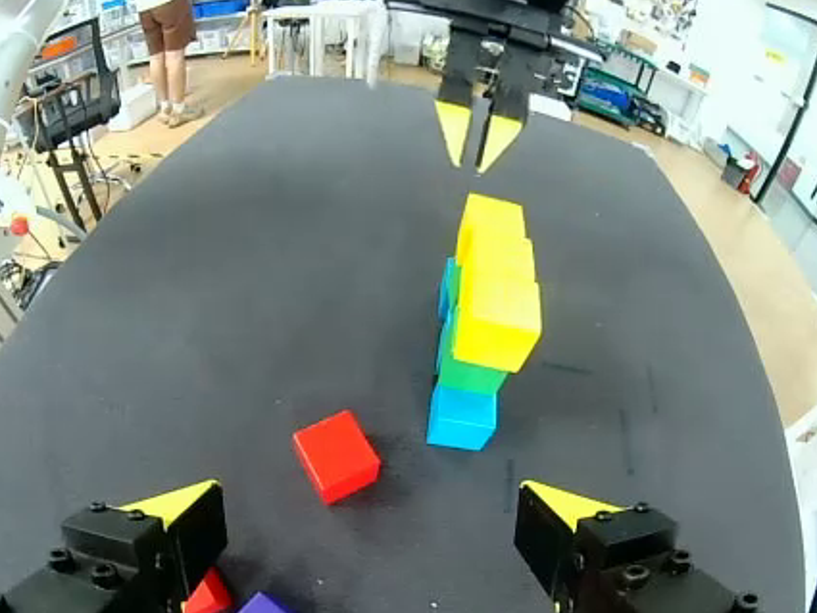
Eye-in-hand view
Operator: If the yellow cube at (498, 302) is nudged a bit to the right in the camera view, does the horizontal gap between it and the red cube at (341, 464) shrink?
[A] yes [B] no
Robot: [B]
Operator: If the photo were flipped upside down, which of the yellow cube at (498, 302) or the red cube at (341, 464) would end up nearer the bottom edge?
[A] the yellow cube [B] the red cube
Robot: [A]
